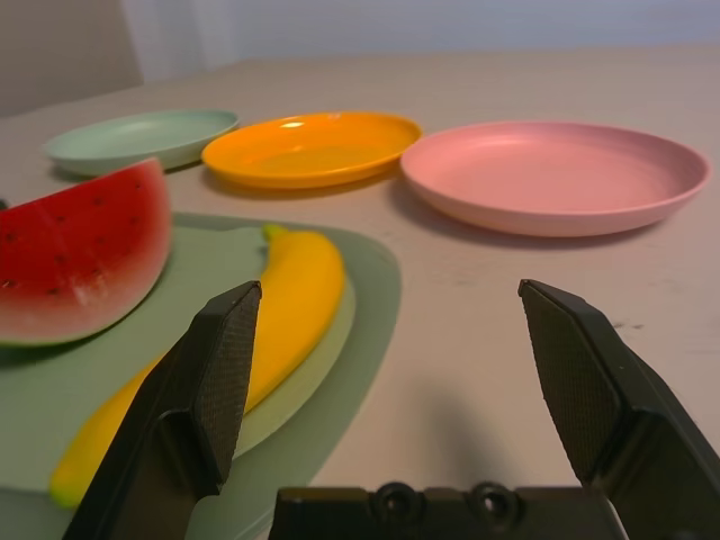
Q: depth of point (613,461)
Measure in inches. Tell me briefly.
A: Point (613,461) sits about 3.2in away.
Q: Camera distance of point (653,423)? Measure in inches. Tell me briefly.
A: 3.0in from the camera.
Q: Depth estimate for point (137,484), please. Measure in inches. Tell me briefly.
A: The depth is 2.6in.
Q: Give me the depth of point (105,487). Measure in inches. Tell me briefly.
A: Roughly 2.5in.
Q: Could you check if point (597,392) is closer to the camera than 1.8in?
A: nope
